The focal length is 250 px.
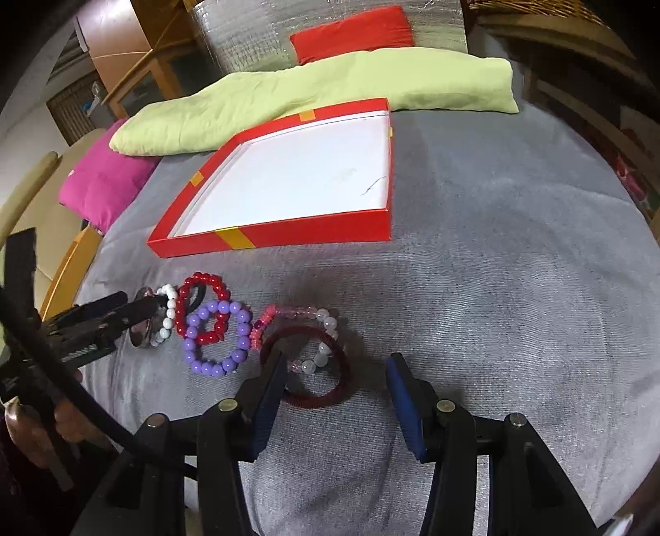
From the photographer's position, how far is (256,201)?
0.815 feet

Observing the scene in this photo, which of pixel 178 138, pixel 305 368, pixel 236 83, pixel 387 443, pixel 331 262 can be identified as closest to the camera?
pixel 387 443

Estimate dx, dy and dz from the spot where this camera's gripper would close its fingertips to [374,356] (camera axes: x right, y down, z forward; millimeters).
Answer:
(21, 0, 8)

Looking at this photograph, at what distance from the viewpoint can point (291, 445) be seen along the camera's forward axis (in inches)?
4.89

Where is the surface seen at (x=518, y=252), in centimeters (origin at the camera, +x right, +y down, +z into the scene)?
(13.3, -2.8, 14.7)

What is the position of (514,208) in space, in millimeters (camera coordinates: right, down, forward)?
(156, -72, 171)

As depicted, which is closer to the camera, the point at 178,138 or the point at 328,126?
the point at 328,126

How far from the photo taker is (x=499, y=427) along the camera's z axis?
6.2 centimetres

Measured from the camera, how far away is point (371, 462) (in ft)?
0.361

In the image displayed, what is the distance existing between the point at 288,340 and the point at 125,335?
216 millimetres

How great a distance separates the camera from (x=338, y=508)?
0.100m

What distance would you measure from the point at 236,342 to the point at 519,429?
0.525 ft

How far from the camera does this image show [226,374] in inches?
6.09

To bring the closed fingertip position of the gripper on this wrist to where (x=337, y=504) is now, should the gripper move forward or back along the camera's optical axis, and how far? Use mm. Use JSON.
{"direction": "back", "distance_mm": 28}

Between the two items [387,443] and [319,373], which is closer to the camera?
[387,443]

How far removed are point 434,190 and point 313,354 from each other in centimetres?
17.2

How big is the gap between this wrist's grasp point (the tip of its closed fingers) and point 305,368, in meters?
0.023

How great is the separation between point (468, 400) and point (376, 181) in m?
0.194

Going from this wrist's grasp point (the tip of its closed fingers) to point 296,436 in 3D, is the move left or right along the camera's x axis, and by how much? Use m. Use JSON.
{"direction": "left", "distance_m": 0.023}

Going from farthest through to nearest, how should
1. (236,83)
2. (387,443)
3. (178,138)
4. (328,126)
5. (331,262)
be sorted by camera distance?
(236,83), (178,138), (328,126), (331,262), (387,443)

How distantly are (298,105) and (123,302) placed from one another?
0.401m

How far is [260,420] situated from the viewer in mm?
72

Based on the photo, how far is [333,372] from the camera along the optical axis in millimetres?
139

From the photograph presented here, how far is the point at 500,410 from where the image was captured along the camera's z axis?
0.103 meters

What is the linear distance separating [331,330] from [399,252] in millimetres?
72

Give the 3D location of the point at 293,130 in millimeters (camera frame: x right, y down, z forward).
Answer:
(-66, -259, 346)

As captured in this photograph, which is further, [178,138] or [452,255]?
[178,138]
